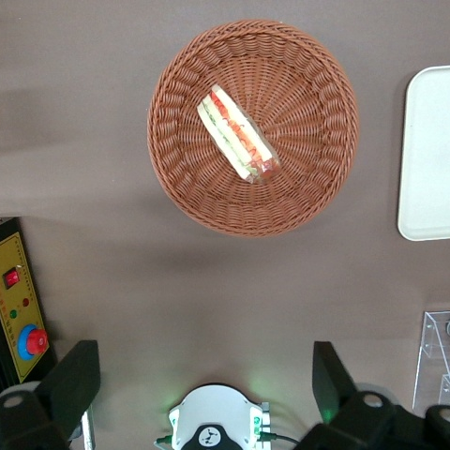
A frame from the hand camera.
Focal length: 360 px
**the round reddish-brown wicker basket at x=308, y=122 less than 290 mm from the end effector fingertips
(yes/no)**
no

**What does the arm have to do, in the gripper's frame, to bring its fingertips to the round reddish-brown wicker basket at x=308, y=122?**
right by 121 mm, up by 146 mm, forward by 399 mm

